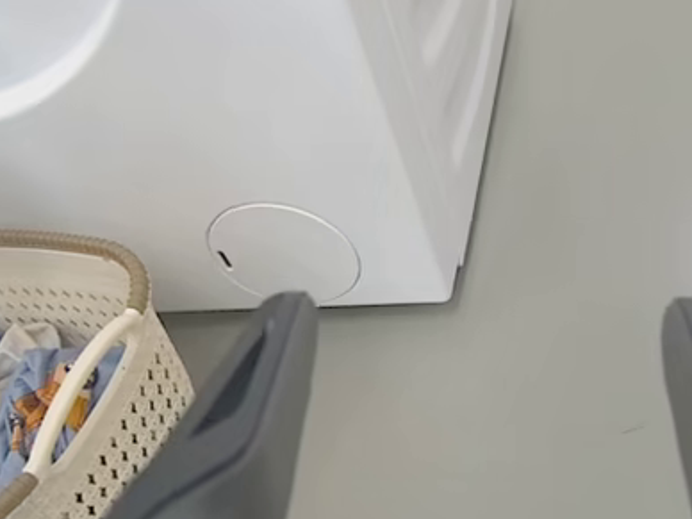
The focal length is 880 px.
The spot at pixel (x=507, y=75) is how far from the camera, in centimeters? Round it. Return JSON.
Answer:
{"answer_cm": 77}
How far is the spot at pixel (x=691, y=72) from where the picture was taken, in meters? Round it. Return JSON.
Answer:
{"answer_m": 0.70}
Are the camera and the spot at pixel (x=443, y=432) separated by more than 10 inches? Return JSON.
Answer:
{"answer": true}
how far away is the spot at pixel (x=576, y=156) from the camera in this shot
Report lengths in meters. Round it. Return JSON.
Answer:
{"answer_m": 0.68}
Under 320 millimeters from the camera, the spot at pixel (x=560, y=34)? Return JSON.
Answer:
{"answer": false}
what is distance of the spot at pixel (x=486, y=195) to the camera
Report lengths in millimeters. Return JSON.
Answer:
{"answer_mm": 679}
